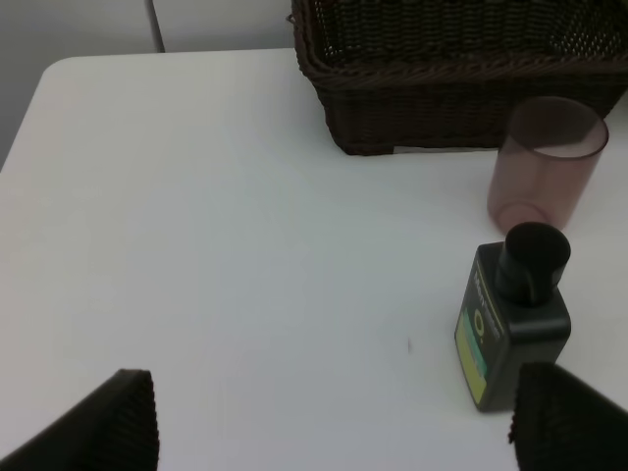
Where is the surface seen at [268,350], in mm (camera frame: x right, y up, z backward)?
(-31, -83, -419)

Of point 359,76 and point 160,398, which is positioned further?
point 359,76

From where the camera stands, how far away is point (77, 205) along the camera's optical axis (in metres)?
0.515

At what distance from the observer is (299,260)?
18.53 inches

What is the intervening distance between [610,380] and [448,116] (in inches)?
9.35

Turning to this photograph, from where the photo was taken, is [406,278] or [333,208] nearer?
[406,278]

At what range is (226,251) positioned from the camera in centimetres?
47.8

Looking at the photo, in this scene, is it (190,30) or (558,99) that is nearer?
(558,99)

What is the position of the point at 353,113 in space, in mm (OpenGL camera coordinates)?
(34, 100, -497)

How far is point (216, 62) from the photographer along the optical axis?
65.0 centimetres

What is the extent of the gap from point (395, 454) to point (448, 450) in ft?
0.108

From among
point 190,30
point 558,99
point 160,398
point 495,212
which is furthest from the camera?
point 190,30

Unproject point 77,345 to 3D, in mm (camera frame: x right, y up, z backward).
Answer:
(-166, -80, -425)

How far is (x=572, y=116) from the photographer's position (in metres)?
0.437

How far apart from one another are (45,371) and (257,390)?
147 millimetres

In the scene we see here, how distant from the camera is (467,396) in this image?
15.49 inches

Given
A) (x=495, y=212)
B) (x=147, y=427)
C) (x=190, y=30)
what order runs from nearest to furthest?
1. (x=147, y=427)
2. (x=495, y=212)
3. (x=190, y=30)

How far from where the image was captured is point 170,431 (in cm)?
38.2

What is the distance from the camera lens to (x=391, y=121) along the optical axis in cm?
50.7

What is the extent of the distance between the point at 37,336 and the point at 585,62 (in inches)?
17.74

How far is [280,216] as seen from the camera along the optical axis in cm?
50.1

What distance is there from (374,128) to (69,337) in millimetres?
293

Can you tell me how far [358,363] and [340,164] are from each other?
200 millimetres
